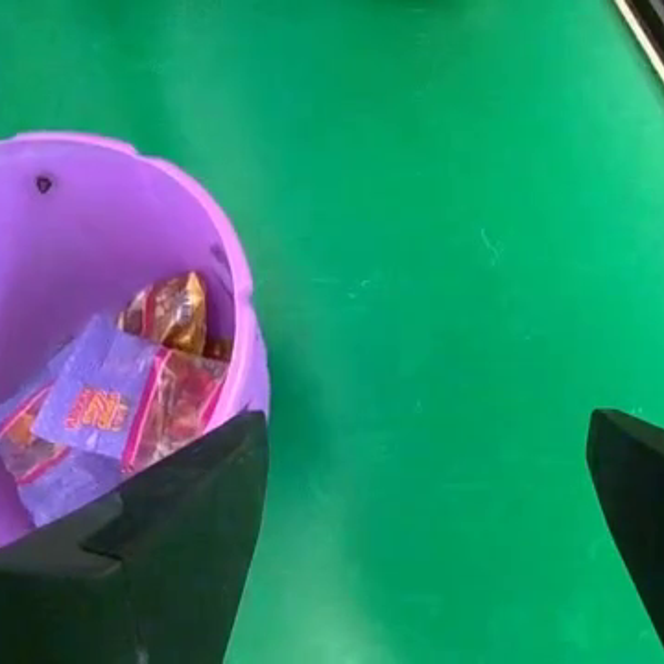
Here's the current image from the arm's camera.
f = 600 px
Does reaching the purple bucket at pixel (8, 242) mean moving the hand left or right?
Left
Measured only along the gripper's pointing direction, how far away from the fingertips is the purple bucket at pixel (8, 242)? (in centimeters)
18.5 cm
